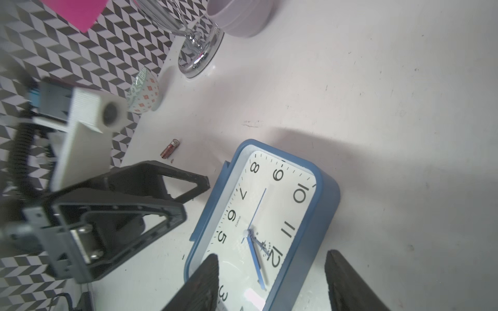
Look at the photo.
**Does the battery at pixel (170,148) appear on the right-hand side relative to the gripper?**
no

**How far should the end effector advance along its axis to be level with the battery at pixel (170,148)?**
23.3 centimetres or so.

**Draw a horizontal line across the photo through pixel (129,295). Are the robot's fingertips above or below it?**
In the photo, the robot's fingertips are above pixel (129,295).

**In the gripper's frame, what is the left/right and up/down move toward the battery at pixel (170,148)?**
You'd move 15.8 centimetres left and 3.8 centimetres down.

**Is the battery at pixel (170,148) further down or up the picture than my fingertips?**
In the picture, the battery at pixel (170,148) appears further up.

